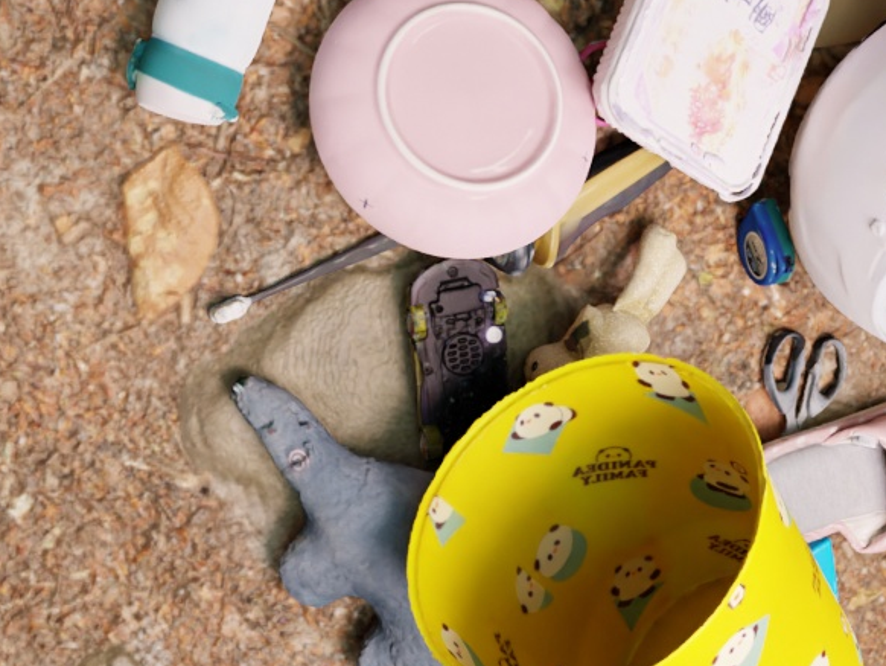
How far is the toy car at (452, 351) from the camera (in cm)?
95.4
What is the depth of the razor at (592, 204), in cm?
94.8
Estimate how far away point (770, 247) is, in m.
0.983
